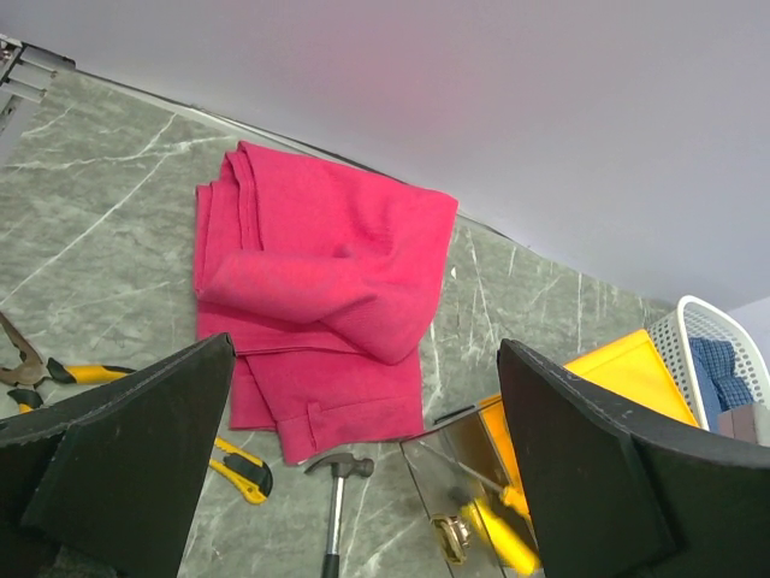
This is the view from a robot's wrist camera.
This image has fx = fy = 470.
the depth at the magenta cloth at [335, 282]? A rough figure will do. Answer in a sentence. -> The depth is 17 in.
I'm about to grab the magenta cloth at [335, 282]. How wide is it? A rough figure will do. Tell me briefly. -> About 9 in, judging by the image.
